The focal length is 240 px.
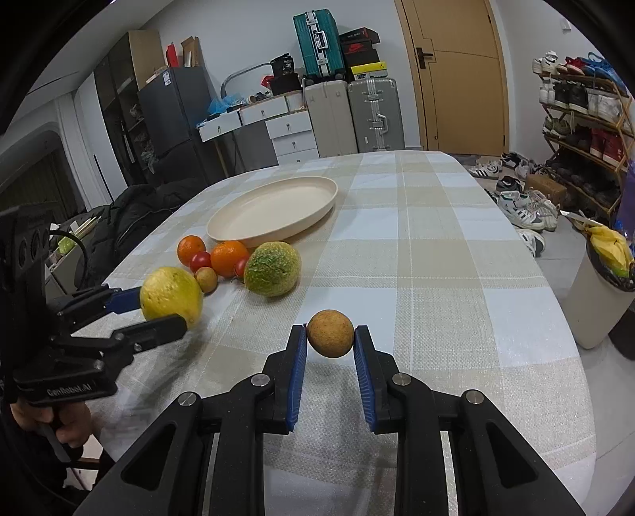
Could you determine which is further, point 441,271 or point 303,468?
point 441,271

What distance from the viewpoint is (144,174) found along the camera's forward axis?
7.668 ft

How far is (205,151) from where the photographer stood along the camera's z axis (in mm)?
2167

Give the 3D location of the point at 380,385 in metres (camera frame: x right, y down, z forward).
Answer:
(0.018, 0.039, 0.078)

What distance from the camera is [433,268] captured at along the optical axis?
0.693 ft

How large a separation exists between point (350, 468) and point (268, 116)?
2.361m

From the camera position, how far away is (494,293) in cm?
17.1

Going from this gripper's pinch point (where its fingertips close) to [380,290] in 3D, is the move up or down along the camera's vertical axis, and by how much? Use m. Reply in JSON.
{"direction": "up", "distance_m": 0.023}

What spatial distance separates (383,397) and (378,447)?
0.068 metres

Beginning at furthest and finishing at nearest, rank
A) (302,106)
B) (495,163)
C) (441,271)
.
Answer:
(302,106) → (495,163) → (441,271)

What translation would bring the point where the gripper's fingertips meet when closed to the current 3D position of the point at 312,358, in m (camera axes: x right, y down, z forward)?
(-0.013, 0.023, 0.037)

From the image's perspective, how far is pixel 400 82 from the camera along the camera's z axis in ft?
6.318

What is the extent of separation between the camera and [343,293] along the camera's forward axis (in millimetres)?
210

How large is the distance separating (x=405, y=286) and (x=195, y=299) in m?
0.175

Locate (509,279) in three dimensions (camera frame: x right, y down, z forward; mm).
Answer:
(165, 4, 177)

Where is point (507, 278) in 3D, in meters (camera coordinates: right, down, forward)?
(0.164, 0.004, 0.179)

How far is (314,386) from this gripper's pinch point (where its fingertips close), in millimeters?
44

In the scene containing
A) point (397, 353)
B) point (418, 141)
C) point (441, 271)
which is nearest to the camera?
point (397, 353)

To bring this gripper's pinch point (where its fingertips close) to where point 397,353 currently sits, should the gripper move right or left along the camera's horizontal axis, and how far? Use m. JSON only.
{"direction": "right", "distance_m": 0.046}

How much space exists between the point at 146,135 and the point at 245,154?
4.543ft

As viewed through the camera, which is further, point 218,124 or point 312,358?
point 218,124

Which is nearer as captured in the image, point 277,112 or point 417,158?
point 417,158

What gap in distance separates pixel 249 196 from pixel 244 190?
0.429 feet

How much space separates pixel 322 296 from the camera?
0.697 feet

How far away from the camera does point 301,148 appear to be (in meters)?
1.988

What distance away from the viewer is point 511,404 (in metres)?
0.102
